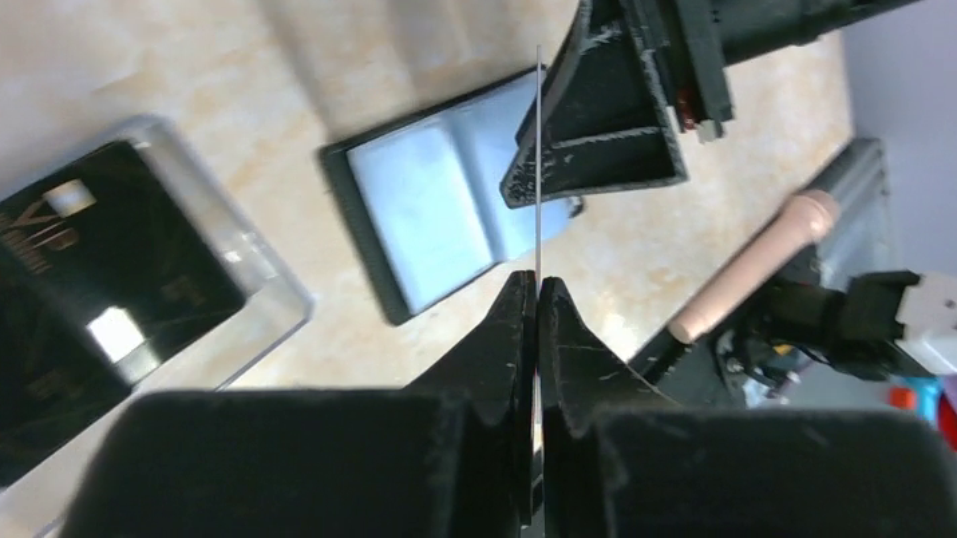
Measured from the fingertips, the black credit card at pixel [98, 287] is 7.7 inches away.
